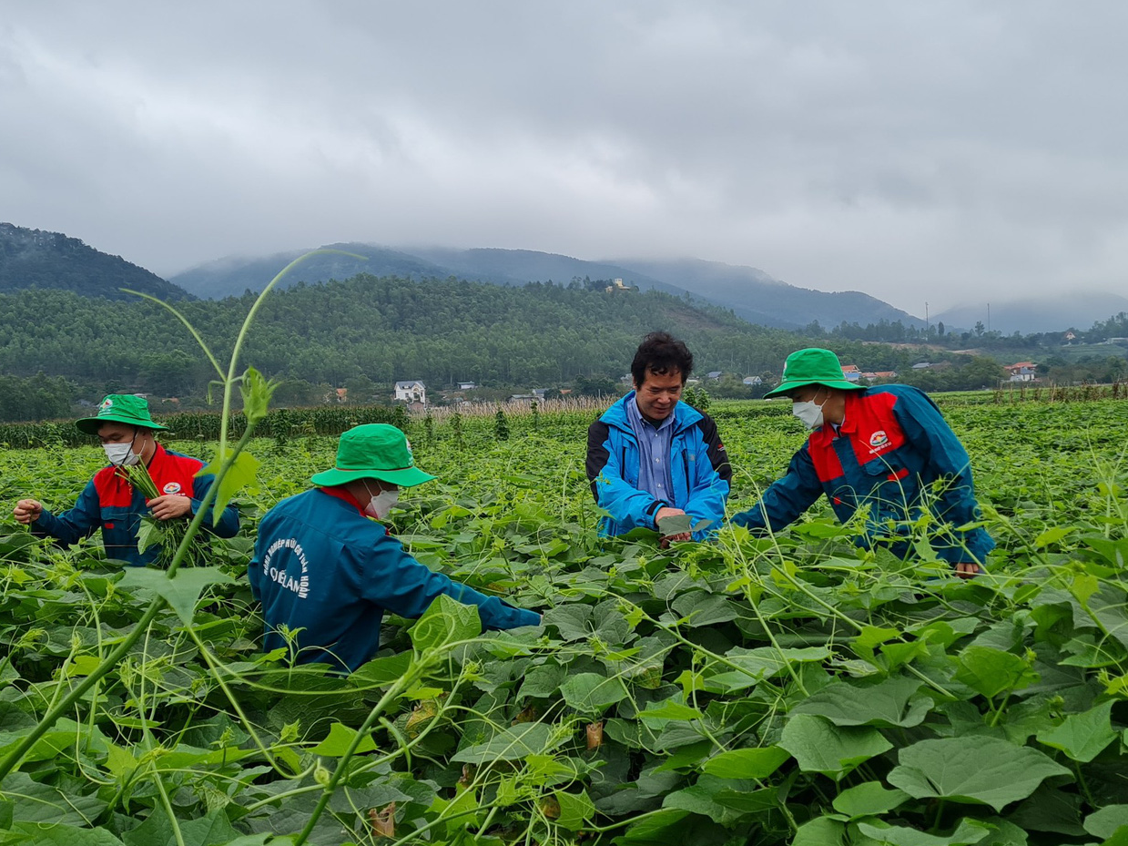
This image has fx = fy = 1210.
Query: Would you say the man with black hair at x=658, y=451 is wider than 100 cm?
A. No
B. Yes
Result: A
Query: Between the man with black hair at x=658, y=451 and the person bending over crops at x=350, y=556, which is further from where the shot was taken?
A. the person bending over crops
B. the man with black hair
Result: B
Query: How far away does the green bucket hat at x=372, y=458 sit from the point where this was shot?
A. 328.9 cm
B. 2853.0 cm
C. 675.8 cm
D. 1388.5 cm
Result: A
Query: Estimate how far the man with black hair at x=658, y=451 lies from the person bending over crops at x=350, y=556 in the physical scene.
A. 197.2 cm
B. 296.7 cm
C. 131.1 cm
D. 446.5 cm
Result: A
